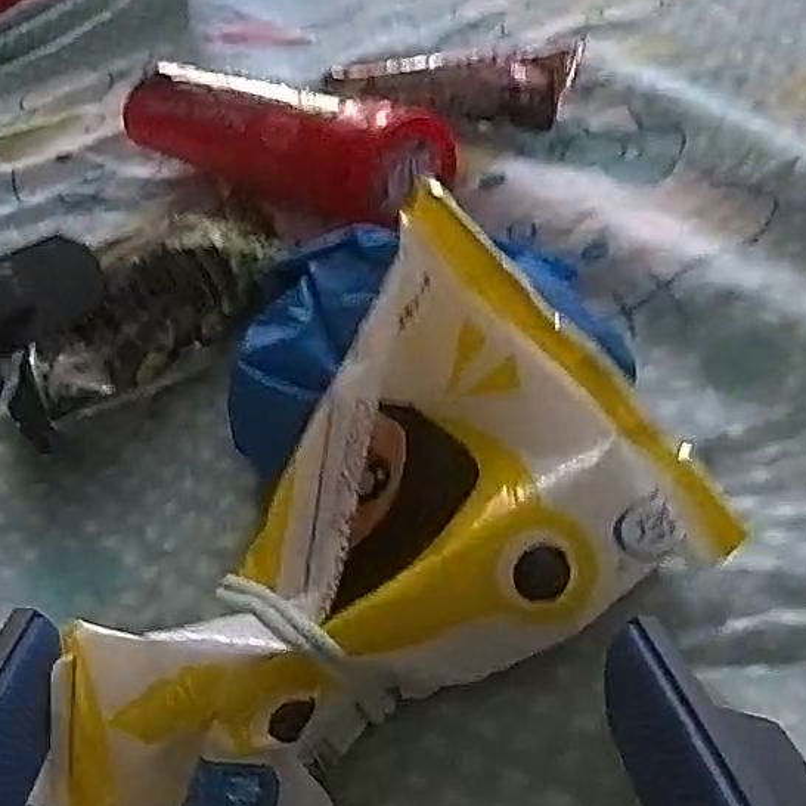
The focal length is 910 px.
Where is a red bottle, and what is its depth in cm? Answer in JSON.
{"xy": [346, 160], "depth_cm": 20.1}
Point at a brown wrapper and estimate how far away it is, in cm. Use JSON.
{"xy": [470, 86], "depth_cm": 23.0}
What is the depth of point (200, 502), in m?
0.180
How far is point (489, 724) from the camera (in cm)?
13.2
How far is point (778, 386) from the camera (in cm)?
15.6
